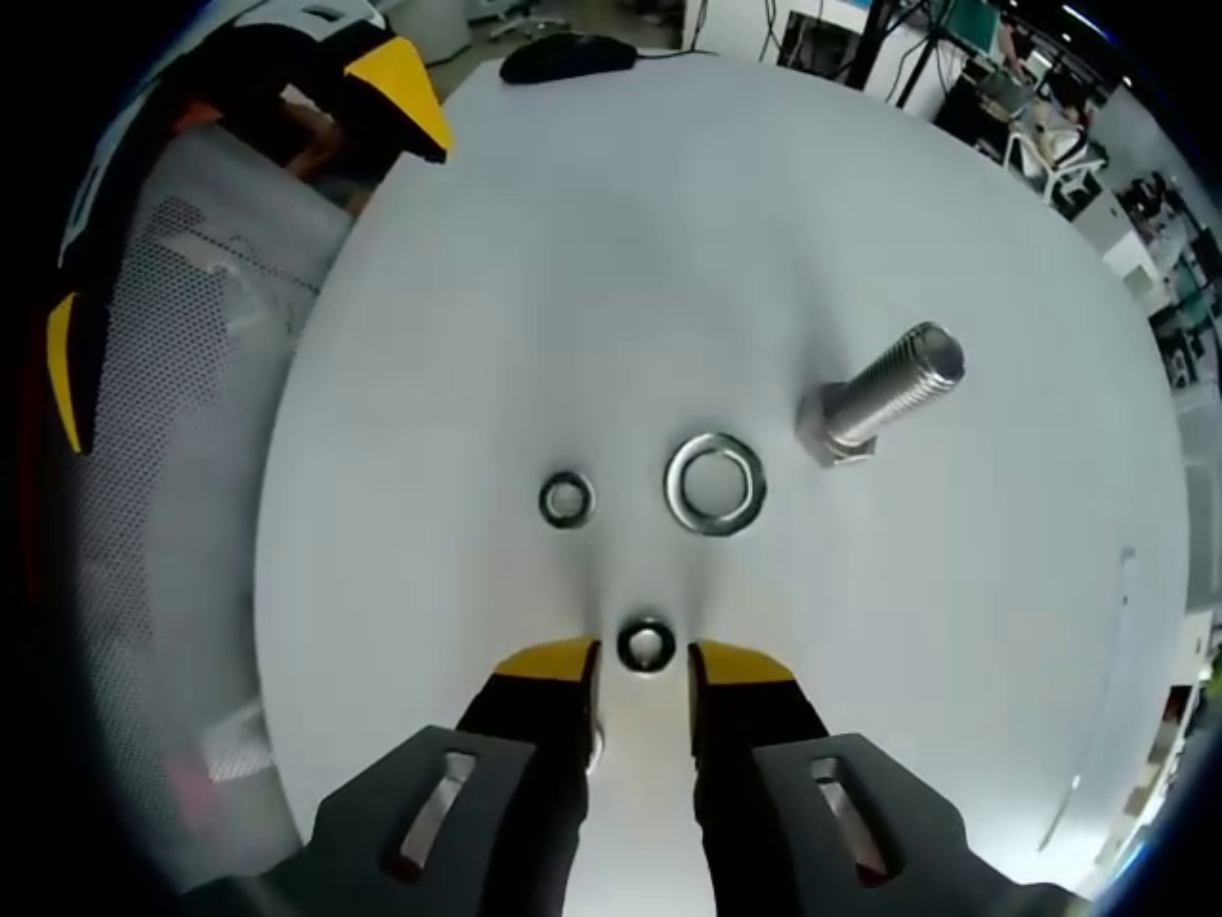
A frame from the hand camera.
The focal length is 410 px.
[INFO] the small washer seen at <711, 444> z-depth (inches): 5
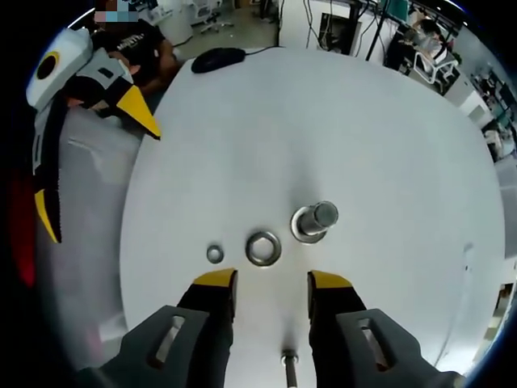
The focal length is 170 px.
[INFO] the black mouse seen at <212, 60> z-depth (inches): 9
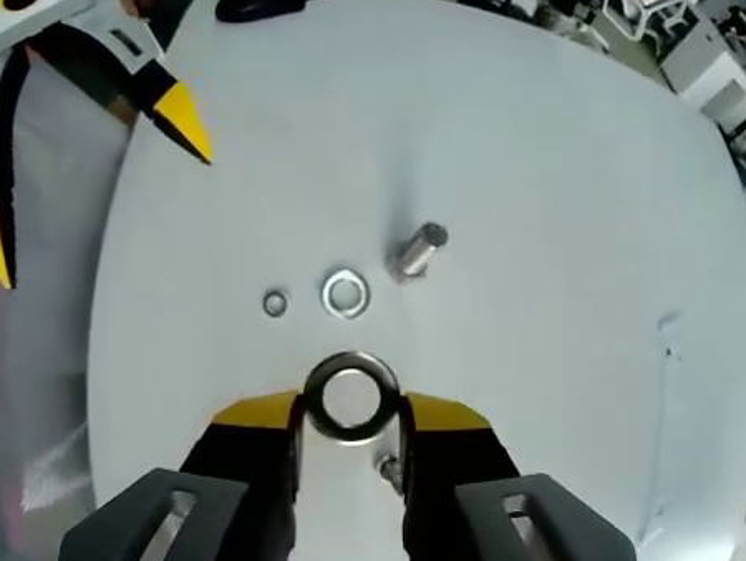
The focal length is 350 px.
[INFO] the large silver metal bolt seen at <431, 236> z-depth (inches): 8
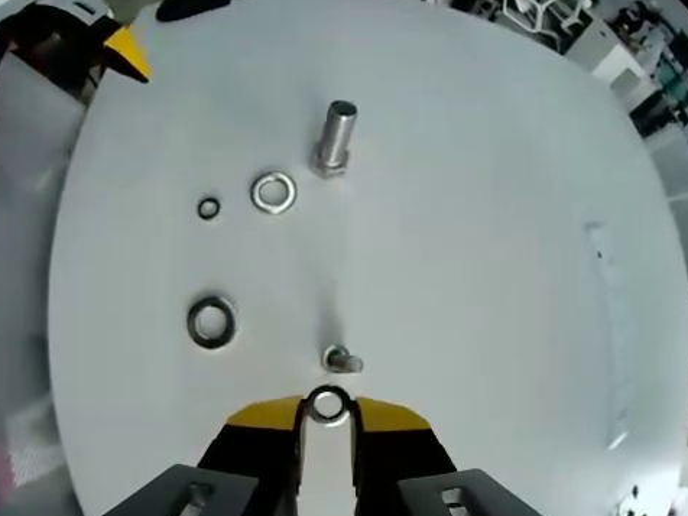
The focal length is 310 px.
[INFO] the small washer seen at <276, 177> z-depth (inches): 9
